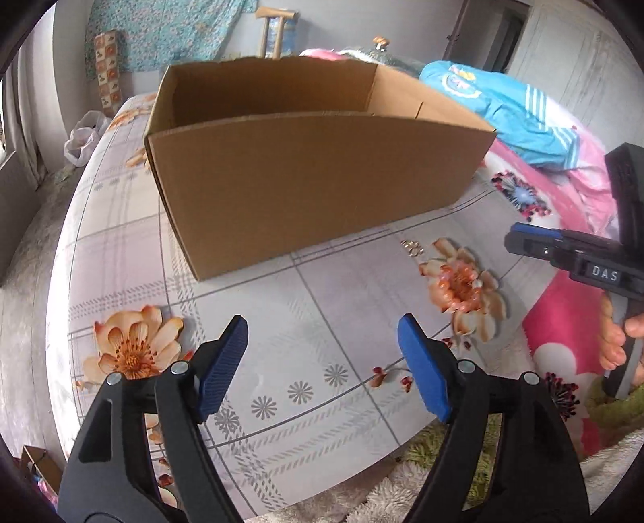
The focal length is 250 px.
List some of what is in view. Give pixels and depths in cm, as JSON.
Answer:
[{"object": "table", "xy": [282, 330], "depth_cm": 15.5}, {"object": "brown cardboard box", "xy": [314, 177], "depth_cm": 13.6}]

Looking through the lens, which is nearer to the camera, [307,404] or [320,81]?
[307,404]

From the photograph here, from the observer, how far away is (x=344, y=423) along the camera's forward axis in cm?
12.5

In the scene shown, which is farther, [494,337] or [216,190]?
[494,337]

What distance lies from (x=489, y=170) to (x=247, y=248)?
412 millimetres

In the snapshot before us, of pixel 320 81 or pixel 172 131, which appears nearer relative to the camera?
pixel 172 131

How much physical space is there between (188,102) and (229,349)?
0.930 feet

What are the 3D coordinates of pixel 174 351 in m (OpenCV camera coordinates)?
(-0.096, 0.061, 0.129)

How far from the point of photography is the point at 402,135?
13.7 cm

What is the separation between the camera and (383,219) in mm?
223

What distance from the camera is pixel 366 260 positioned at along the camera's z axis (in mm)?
202

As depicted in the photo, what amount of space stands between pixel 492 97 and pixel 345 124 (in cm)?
72.4

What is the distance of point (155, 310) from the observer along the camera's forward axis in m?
0.141

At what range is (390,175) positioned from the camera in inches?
6.64

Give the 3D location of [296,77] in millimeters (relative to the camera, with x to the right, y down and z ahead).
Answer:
(-35, -236, 262)

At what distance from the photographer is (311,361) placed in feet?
0.478

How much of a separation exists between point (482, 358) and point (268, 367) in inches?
6.65

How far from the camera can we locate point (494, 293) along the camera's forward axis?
20.6 centimetres
